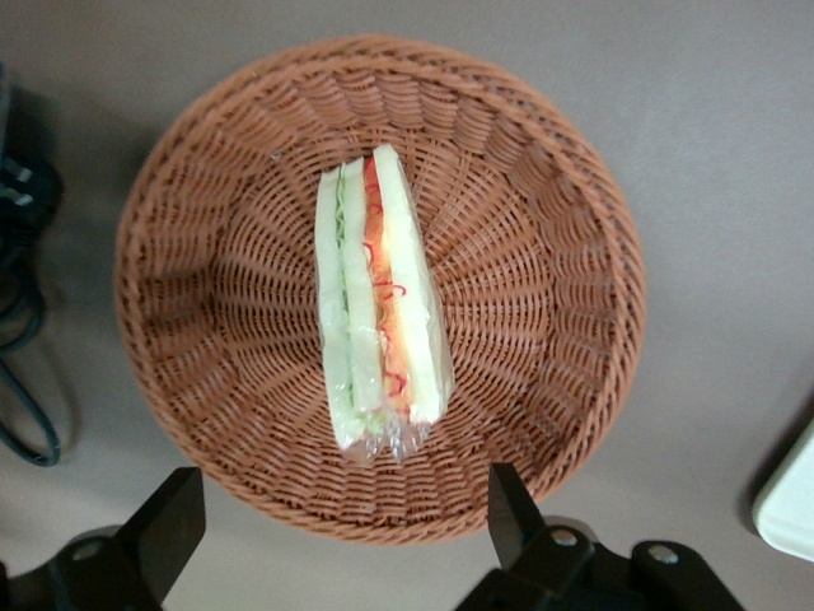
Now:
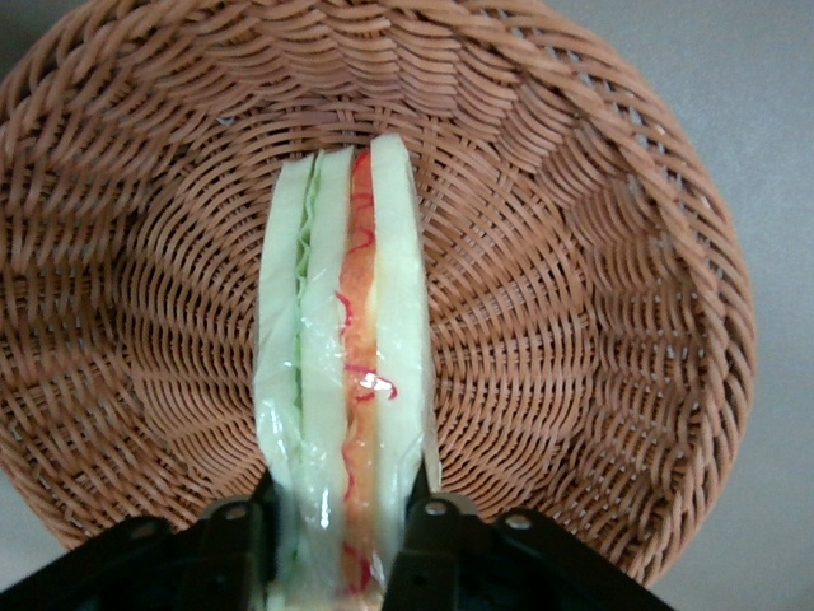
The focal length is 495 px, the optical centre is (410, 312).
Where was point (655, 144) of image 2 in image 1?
[544, 120]
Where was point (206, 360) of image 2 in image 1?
[281, 325]
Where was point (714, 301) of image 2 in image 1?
[601, 208]
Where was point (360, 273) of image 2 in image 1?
[375, 228]
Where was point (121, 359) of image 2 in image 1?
[220, 337]
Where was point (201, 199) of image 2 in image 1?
[266, 211]
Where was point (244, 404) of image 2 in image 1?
[312, 352]
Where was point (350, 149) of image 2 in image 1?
[361, 159]
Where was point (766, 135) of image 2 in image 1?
[632, 103]
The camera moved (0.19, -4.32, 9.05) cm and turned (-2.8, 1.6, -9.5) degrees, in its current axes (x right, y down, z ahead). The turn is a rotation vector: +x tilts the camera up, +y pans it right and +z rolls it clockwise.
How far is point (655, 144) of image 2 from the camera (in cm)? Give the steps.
Match in image 1: (544, 120)
Lens distortion: small
Without the rotation = (544, 120) rotated by (2.8, -1.6, 9.5) degrees = (564, 118)
Disparity in x = 564 - 655 = -91 px
Pixels from centre = 564 - 410 = 154 px
Depth = (focal length * move right - pixels from centre * move ahead) / disparity = (495 * 0.19 - 154 * 9.05) / (-91) = (94.05 - 1393.7) / (-91) = -1299.65 / (-91) = 14.3 cm
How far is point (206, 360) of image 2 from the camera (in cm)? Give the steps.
Match in image 1: (281, 325)
Lens distortion: small
Without the rotation = (281, 325) rotated by (2.8, -1.6, 9.5) degrees = (268, 278)
Disparity in y = 278 - 360 = -82 px
Pixels from centre = 278 - 312 = -34 px
Depth = (focal length * move down - pixels from centre * move ahead) / disparity = (495 * (-4.32) - (-34) * 9.05) / (-82) = (-2138.4 - (-307.7)) / (-82) = -1830.7 / (-82) = 22.3 cm
